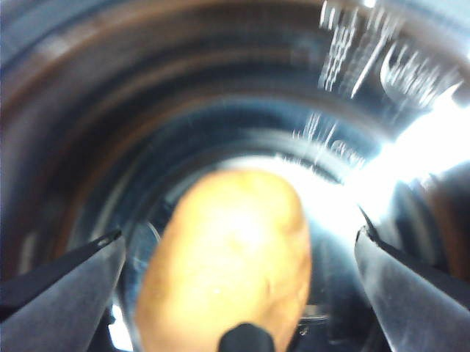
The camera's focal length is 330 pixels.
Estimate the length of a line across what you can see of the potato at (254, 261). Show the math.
Physical size ≈ 5.6 cm
Edge pixels: (150, 261), (311, 261)
Size in the image = 311 - 150 = 161 px
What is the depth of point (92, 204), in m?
0.163
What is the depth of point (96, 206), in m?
0.164
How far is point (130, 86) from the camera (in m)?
0.138
